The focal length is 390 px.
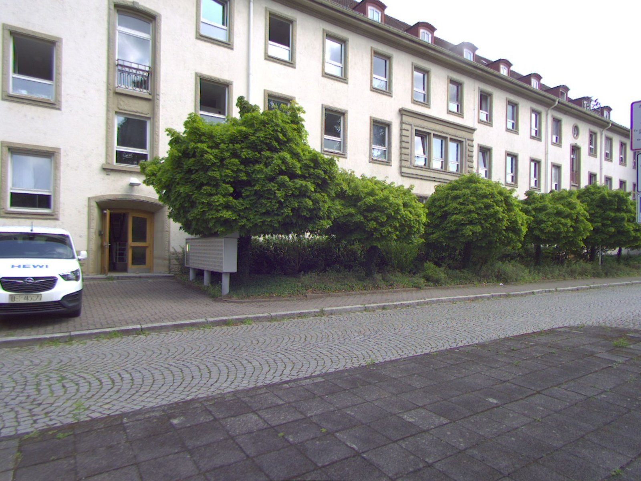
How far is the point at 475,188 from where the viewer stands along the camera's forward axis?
53.6 ft

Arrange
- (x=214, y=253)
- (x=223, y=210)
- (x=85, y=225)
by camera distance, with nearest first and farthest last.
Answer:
1. (x=223, y=210)
2. (x=214, y=253)
3. (x=85, y=225)

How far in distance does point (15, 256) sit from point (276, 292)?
245 inches

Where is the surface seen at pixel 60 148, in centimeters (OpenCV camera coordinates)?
(-856, -288, 1276)

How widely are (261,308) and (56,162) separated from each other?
8.83 meters

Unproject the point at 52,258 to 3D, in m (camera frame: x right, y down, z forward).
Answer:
(-5.31, 0.34, 7.67)

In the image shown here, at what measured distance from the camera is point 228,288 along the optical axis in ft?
37.0

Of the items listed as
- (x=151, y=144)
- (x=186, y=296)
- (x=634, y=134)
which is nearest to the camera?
(x=634, y=134)

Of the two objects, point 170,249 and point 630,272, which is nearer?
point 170,249

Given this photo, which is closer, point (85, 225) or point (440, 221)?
point (85, 225)

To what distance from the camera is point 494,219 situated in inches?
630

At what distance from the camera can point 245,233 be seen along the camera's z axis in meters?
11.6

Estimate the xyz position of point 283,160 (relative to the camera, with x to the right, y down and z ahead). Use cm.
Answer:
(-97, -202, 1032)

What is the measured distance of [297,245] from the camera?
16.5 meters

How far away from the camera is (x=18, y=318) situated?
7301 mm

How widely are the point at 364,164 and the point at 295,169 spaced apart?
10.1 m

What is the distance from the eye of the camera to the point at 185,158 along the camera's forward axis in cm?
997

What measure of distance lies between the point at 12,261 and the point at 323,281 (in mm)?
8056

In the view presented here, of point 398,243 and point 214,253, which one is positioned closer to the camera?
point 214,253

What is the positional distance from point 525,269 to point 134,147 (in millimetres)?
18337

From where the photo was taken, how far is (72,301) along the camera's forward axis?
25.1 feet

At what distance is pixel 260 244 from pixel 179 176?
19.8ft

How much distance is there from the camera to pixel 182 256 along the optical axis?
48.9ft
